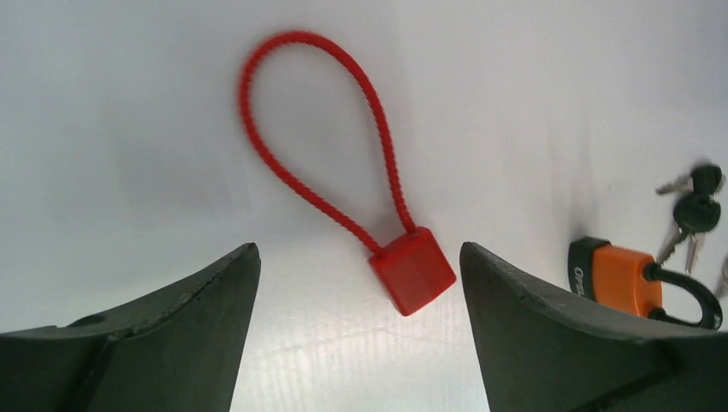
Input: Roughly how far is the orange padlock at (618, 275) from point (670, 267) in the actual scene in centimeters?
Output: 9.6
Input: Roughly how far is point (82, 327) from point (133, 118) in the actual scene in centimeters?
Output: 10.9
Input: Roughly how far is point (494, 302) from point (4, 174) in the actual scene in centimeters?
Output: 18.2
